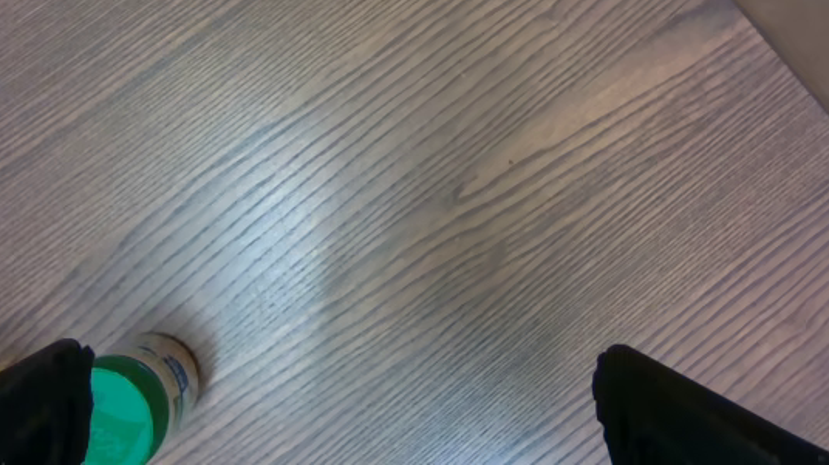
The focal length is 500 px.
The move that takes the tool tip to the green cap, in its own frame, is 12.4 cm left, 15.5 cm down and 11.3 cm forward.
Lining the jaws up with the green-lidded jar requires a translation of 11.7 cm left and 14.0 cm down.
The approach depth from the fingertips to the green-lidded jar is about 13.5 cm.
